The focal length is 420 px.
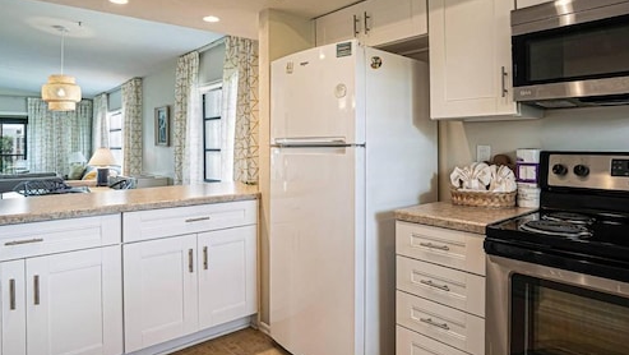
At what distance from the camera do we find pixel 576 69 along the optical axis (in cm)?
162

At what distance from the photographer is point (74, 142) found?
415 inches

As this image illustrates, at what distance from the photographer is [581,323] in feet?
4.60

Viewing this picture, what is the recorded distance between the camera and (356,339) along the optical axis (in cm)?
205

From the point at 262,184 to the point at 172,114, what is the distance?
4.30 m

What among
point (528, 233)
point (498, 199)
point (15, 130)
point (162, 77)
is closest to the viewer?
point (528, 233)

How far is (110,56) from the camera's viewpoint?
6119mm

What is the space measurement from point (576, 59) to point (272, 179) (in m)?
1.65

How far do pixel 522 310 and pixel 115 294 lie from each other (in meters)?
1.97

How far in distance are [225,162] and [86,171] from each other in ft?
17.6

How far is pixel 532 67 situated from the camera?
68.0 inches

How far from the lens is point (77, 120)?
1057 cm

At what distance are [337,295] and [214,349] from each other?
3.23ft

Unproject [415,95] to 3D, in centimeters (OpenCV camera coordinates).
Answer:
(56, -46, 230)

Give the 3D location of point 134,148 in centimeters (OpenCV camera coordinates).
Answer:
(-327, -52, 765)

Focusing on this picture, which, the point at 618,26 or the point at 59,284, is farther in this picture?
the point at 59,284

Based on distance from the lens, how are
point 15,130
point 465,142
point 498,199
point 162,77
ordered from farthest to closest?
point 15,130 > point 162,77 > point 465,142 > point 498,199

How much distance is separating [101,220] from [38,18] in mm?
3512

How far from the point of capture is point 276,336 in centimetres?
253

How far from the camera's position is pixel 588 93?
158 centimetres

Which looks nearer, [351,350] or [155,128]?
[351,350]

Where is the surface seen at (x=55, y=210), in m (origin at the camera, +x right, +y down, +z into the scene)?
(-1.27, 0.16, 2.08)
